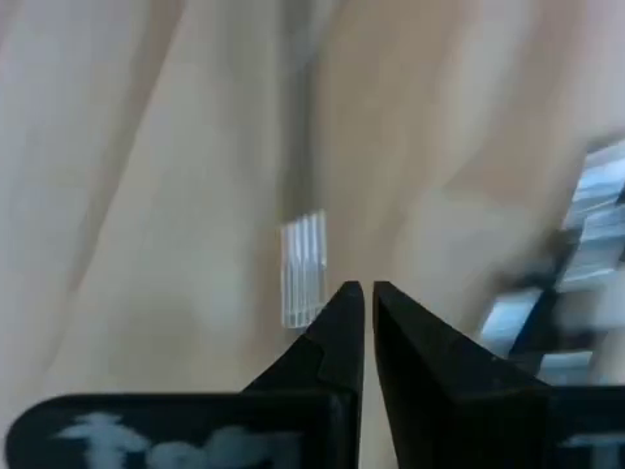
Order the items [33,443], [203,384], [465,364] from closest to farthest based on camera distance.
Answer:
[33,443]
[465,364]
[203,384]

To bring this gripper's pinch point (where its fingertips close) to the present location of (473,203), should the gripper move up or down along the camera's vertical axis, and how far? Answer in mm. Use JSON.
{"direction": "up", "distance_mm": 28}

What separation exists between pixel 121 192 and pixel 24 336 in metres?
0.050

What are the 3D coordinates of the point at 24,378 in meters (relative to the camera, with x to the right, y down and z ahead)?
(-0.082, 0.041, 0.124)

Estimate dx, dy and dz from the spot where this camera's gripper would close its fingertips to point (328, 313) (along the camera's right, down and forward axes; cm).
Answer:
(-1.3, -0.2, -2.5)

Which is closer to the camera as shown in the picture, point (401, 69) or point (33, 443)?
point (33, 443)

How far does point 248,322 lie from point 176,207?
0.135ft

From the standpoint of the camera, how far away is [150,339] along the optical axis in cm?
12.7

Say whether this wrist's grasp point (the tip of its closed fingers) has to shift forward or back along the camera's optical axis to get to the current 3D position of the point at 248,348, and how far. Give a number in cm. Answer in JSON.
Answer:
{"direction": "forward", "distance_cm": 2.0}

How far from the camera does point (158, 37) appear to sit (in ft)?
0.449

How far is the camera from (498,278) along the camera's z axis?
0.134 meters

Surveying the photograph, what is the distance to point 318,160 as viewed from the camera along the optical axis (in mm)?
135

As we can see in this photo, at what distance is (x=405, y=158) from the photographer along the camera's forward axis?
0.449ft

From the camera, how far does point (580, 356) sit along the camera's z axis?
0.133 m

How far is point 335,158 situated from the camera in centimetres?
13.6

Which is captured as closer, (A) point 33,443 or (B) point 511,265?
(A) point 33,443

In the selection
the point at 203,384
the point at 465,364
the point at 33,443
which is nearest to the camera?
the point at 33,443

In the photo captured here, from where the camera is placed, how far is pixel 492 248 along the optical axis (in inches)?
5.32

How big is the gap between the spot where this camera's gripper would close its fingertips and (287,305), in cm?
3.2

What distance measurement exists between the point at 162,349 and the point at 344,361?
0.080 m

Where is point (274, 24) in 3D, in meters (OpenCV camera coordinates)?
(-0.012, -0.070, 0.140)

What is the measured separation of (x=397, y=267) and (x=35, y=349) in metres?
0.109

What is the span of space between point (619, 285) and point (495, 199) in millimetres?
51

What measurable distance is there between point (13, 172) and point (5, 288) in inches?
1.35

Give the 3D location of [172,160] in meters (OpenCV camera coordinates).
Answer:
(-0.043, -0.023, 0.133)

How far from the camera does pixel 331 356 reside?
0.066 metres

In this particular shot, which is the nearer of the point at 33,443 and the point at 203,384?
the point at 33,443
